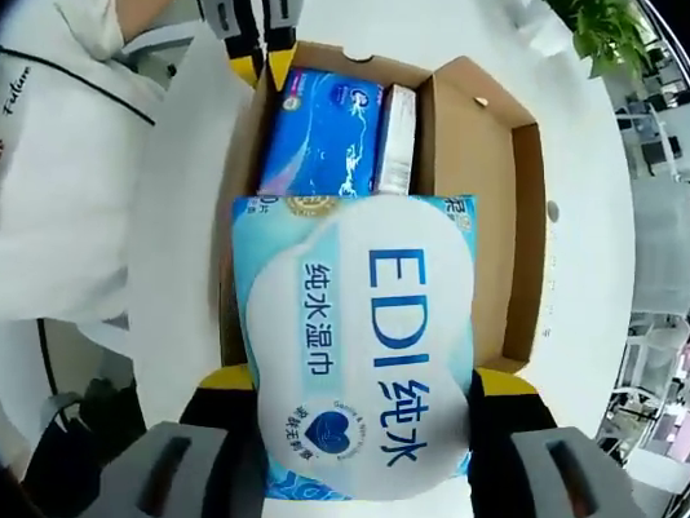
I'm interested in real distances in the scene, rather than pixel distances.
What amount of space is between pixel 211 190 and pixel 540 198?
14.36 inches

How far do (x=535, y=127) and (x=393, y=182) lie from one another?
0.219 m

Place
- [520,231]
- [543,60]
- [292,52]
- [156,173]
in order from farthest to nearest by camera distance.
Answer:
[543,60] > [520,231] > [156,173] > [292,52]

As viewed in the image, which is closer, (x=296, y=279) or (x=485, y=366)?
(x=296, y=279)

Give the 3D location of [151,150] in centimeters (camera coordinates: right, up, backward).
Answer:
(-22.2, 11.9, -23.4)

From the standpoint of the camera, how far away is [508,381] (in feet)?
0.255

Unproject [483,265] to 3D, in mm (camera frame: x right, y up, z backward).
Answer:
(138, -8, -248)

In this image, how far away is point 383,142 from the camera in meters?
0.227

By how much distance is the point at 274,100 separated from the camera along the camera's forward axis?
22.1 centimetres

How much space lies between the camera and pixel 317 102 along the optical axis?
0.215m

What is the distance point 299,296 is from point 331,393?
1.19 inches

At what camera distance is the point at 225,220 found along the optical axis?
0.257 m

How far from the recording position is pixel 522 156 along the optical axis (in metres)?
0.267

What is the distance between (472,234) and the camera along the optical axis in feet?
0.277

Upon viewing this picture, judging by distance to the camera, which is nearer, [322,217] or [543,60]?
[322,217]

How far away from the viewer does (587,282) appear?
1.326 feet

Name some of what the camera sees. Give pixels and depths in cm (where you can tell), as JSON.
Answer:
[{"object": "potted plant", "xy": [588, 3]}, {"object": "light blue wet-wipe pack", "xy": [357, 332], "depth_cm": 7.6}]

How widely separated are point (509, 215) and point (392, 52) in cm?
27.3
